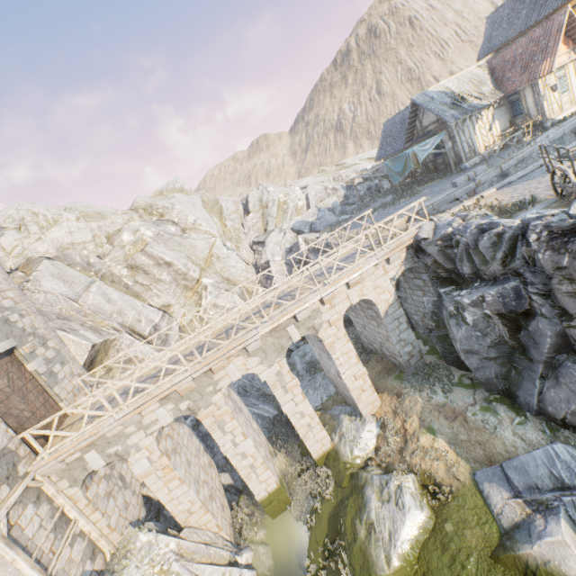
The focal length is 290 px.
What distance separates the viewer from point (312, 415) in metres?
13.1

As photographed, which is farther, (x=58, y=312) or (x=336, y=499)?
(x=58, y=312)

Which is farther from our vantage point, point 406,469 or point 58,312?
point 58,312

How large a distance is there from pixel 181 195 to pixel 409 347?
2848 centimetres

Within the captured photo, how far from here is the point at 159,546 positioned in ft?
35.2

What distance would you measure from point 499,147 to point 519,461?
55.0 ft

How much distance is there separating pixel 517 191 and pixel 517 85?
15.0 metres

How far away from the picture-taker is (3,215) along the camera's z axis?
23344mm

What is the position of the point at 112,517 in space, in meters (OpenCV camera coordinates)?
(-6.99, 9.19, 11.51)

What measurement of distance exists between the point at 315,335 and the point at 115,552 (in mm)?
11382

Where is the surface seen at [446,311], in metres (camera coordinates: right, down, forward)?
(6.95, 1.04, 12.59)

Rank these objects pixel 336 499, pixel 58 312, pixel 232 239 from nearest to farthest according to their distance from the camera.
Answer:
1. pixel 336 499
2. pixel 58 312
3. pixel 232 239

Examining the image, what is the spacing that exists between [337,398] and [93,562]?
1221 centimetres

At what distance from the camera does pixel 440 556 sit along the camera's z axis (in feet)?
27.9

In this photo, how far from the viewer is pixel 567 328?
8234 mm

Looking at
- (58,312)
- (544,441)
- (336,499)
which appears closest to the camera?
(544,441)

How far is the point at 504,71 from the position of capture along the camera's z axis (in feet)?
70.7

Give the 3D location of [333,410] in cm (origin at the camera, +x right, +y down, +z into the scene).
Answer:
(252, 682, 1598)

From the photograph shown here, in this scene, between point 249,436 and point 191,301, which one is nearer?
point 249,436

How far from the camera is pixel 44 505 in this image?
9883mm

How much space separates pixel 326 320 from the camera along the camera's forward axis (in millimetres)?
12633

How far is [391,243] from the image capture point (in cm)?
1315

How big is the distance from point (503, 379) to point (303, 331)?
785 centimetres
